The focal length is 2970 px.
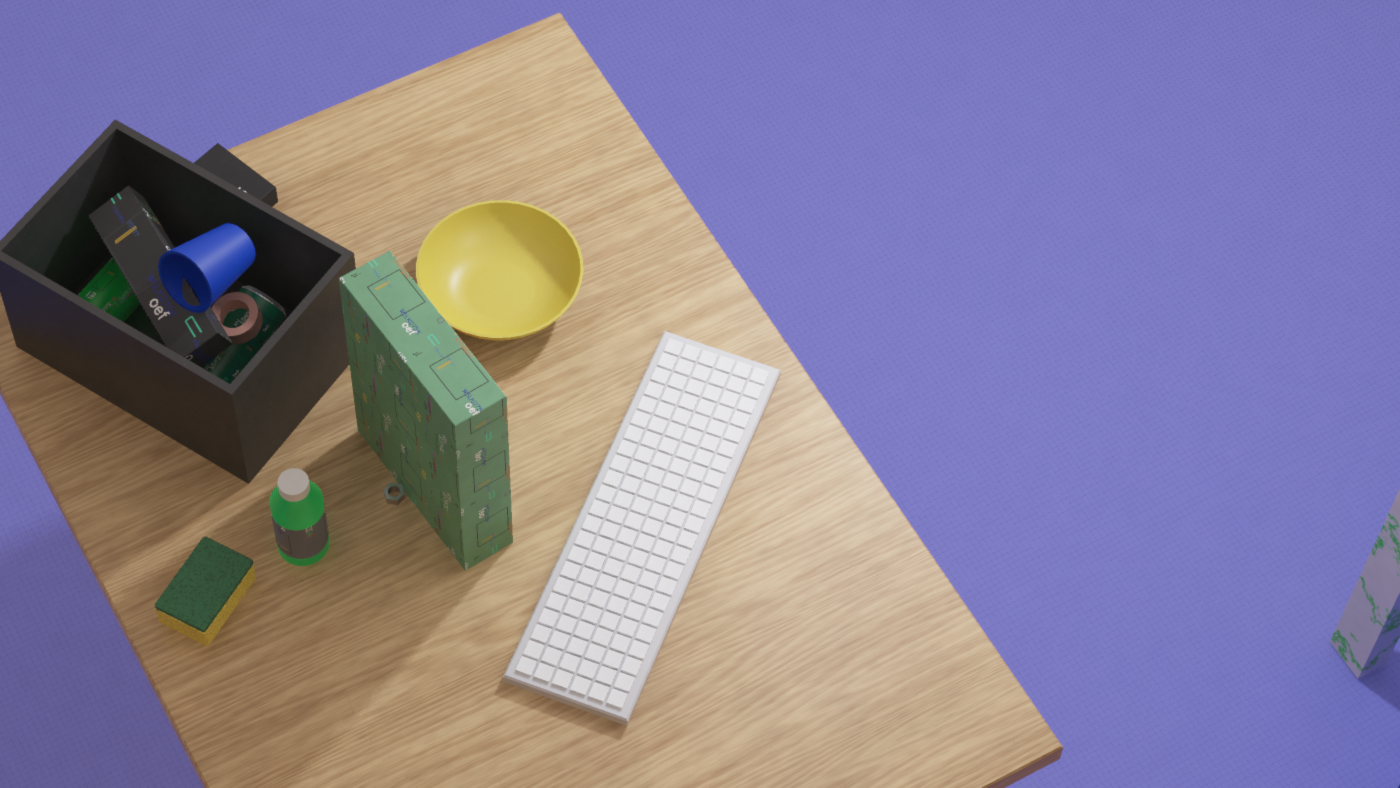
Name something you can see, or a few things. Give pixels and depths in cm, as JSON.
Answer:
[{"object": "cup", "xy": [207, 265], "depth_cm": 292.2}, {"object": "bowl", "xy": [500, 269], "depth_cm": 315.1}]

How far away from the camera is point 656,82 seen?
445.0 centimetres

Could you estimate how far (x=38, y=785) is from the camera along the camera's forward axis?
381.0 cm

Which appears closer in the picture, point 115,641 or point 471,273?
point 471,273

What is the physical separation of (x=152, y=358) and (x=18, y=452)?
123.9cm

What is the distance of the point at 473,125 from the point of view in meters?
3.256

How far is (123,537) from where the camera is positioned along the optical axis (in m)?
2.969

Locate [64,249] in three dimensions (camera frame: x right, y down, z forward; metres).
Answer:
(-0.653, -0.149, 3.055)

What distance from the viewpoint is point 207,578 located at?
9.536ft

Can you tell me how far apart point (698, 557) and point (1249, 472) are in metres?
1.386

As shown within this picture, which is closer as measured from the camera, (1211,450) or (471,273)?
(471,273)

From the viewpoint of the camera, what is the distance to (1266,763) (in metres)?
3.882

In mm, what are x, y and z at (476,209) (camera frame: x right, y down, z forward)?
(-237, -195, 3145)

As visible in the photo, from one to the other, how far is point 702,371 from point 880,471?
106.3 centimetres

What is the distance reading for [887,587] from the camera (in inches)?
116.77

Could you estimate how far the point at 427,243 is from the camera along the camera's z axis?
10.230 ft

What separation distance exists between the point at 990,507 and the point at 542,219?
3.741 feet

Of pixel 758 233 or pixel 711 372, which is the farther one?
pixel 758 233
